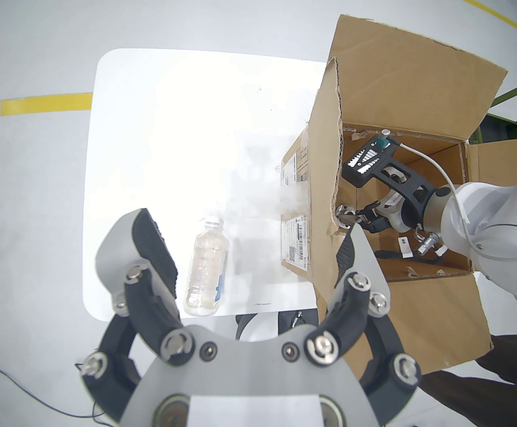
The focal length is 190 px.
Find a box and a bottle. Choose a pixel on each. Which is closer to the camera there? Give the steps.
Box: at (431, 92), depth ≈ 26.2 cm
Bottle: at (205, 282), depth ≈ 34.6 cm
Depths: 26.2 < 34.6
Closer to the camera: box
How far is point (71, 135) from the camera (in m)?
0.939
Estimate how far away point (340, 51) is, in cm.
22.5
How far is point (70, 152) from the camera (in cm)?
93.2
